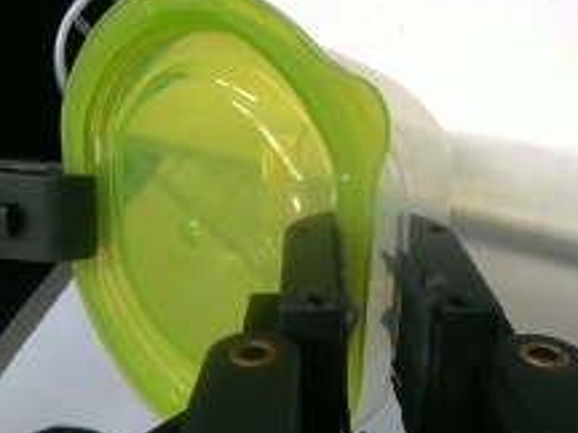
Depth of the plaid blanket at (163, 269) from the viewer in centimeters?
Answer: plaid blanket not visible
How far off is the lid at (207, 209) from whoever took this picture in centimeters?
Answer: 14.5 cm
